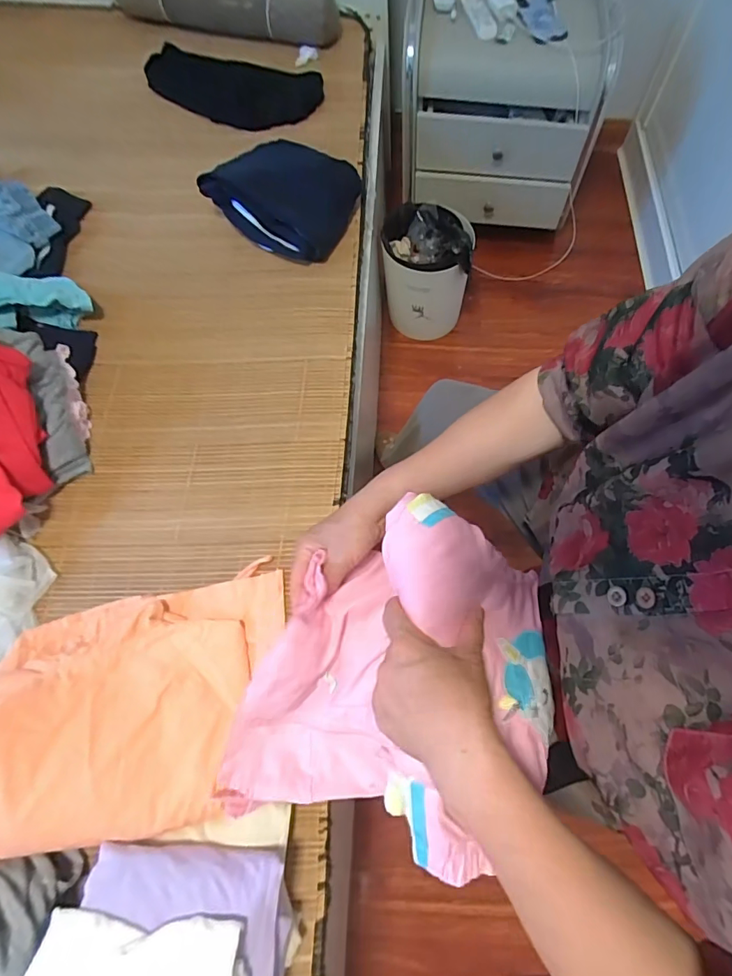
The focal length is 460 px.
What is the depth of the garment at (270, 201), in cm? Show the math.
Endpoints: (198, 176), (344, 235)
Physical span: about 28.0 cm
Span in pixels = sqrt((344 - 198)^2 + (235 - 176)^2) = 157 px
Depth = focal length * physical span / span in pixels = 460 * 28.0 / 157 = 82.0 cm
